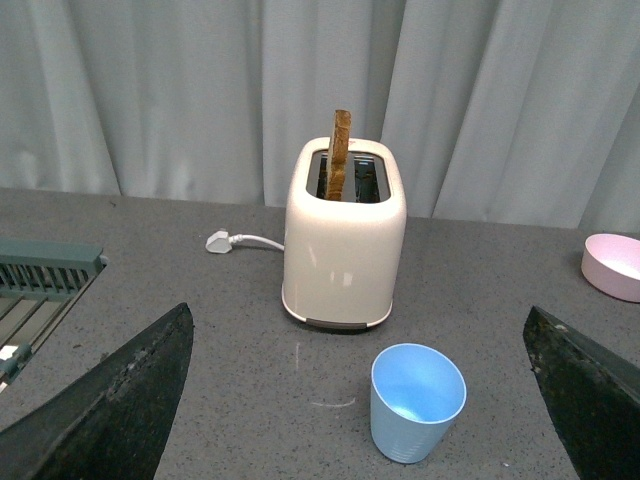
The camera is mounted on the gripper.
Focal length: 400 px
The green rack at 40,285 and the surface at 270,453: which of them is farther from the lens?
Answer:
the green rack at 40,285
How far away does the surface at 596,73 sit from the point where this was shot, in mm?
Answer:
571 mm
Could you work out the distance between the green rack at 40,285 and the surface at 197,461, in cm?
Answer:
41.5 cm
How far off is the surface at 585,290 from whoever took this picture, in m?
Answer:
0.571 m
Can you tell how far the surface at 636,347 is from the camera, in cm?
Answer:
48.4 cm
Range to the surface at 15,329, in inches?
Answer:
19.7 in
